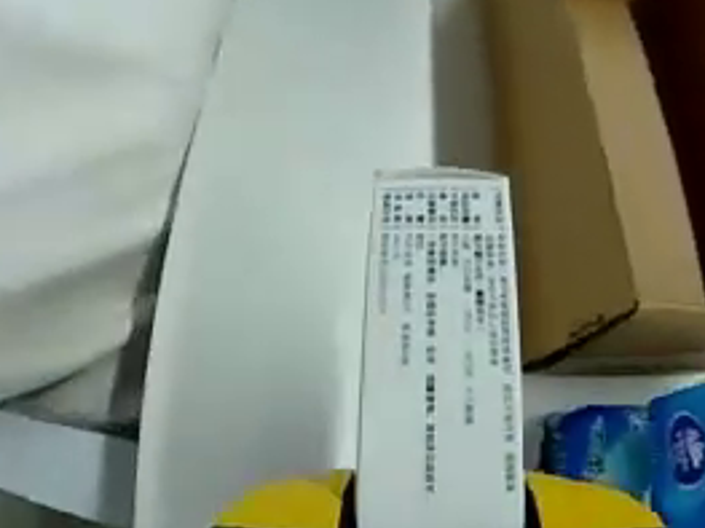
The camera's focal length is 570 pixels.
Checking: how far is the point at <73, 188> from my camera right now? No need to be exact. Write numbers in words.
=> two hundred twenty-two millimetres
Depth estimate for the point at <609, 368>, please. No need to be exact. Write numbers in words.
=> two hundred thirty-two millimetres
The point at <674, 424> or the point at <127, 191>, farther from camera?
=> the point at <127, 191>
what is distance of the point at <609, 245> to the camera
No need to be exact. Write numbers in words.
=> one hundred seventy-eight millimetres
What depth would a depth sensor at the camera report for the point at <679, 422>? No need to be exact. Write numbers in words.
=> one hundred fifty millimetres
